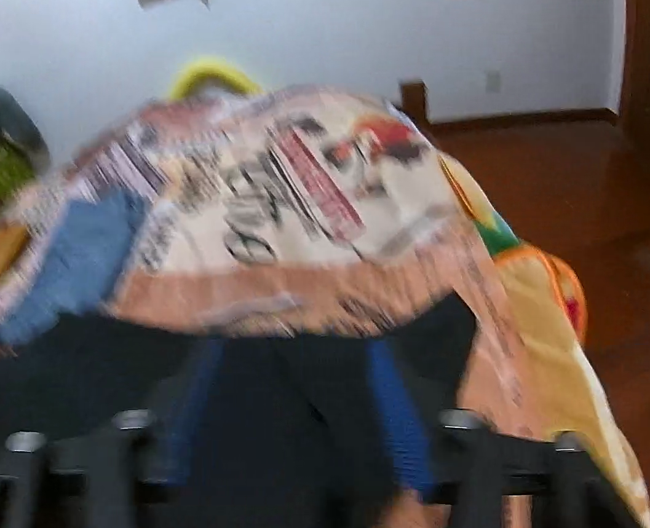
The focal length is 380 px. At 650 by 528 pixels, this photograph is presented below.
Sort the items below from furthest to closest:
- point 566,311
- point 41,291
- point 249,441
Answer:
point 41,291, point 566,311, point 249,441

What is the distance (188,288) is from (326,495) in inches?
10.87

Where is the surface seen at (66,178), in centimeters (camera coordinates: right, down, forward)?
(-78.1, -25.9, 93.5)

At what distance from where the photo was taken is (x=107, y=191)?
66.0 cm

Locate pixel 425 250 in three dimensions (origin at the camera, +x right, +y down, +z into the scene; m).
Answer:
(0.107, -0.014, 0.394)

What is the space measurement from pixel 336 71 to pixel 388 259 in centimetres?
129.9

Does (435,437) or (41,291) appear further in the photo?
(41,291)

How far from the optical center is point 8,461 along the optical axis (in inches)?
2.03

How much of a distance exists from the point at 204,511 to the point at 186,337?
0.17m

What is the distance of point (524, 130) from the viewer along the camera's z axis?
63.97 inches

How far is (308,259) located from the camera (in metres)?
0.41

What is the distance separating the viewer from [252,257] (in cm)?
41.5

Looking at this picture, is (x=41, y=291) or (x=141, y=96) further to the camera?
(x=141, y=96)

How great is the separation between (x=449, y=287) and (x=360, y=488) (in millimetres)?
214

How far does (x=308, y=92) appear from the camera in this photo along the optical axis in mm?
665

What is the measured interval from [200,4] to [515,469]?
5.230 ft

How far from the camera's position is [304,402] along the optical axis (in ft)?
0.85

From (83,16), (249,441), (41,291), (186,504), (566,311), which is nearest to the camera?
(186,504)

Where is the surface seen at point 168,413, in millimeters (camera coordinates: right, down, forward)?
(-36, 36, 79)

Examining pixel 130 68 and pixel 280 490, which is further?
pixel 130 68

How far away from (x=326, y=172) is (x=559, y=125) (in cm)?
176.8

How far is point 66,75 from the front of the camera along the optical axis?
1.21 metres

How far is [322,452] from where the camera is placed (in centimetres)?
23.1
